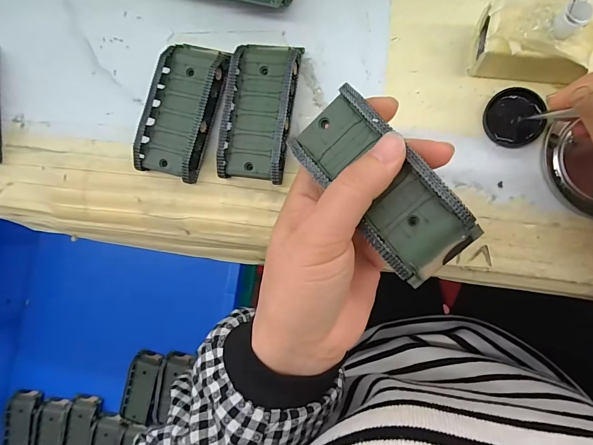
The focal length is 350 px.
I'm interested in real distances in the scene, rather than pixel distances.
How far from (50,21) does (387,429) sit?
375mm

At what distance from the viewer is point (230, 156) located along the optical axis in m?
0.24

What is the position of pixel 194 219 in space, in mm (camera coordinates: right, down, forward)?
(-71, -2, 258)

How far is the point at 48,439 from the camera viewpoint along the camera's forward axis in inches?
21.09

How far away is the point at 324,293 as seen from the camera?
0.15 meters

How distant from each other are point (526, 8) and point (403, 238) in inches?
5.85

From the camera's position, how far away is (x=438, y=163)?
16.1 cm

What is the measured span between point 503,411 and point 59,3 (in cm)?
42.1

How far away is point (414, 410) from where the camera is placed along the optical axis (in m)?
0.17

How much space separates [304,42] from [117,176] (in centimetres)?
16.7

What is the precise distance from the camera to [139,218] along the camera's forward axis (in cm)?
26.9

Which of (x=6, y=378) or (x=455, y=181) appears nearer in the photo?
(x=455, y=181)

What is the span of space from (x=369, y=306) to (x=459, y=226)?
0.07 meters

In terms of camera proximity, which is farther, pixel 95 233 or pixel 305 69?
pixel 95 233

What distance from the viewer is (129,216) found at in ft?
0.89

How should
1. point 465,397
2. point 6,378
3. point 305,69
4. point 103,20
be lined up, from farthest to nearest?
point 6,378 → point 103,20 → point 305,69 → point 465,397

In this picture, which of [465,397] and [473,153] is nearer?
[465,397]

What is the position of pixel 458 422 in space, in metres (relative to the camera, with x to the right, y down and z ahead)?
(0.079, 0.097, 0.163)

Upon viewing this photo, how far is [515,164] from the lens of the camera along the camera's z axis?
0.21 meters

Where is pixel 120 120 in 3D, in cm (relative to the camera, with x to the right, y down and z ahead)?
(-13.2, -7.8, 27.9)

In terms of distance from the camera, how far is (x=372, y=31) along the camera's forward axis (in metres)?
0.24

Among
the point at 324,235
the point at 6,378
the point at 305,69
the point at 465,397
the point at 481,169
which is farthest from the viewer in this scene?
the point at 6,378

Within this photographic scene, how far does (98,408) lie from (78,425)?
0.117ft
